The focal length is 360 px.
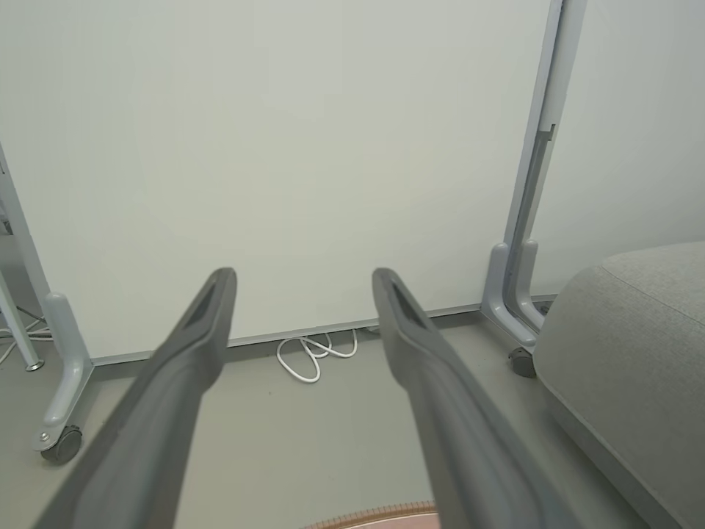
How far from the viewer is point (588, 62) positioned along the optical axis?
0.738 metres

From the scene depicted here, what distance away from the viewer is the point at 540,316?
908 millimetres

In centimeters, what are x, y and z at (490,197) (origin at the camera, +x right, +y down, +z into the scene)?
(30.2, -14.9, 81.6)

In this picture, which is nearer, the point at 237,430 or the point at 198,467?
the point at 198,467

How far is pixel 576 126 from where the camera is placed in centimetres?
79.6

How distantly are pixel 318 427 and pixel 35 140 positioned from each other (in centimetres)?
71.0

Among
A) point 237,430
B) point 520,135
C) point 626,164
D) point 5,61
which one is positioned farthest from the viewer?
point 626,164

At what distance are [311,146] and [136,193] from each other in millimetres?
328

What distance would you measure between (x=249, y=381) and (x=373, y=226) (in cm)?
43.9

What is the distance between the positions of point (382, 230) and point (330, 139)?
8.79 inches

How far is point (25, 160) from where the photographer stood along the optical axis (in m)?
0.526

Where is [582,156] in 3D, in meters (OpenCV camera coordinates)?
(0.515, -0.244, 0.836)

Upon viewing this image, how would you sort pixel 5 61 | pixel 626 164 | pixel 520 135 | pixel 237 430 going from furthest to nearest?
pixel 626 164 > pixel 520 135 > pixel 237 430 > pixel 5 61

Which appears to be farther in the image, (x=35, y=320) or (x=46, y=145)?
(x=35, y=320)

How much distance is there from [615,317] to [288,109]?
0.594 m

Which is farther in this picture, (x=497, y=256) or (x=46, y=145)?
(x=497, y=256)

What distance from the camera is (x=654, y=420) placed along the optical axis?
470 millimetres

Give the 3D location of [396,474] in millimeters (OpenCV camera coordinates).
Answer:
(74, 356, 623)

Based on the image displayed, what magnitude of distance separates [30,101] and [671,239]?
4.939 ft

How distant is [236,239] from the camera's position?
0.692 meters

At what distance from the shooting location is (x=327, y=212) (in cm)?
72.2

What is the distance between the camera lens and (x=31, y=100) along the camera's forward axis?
1.621 feet

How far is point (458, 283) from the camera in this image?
2.951 ft
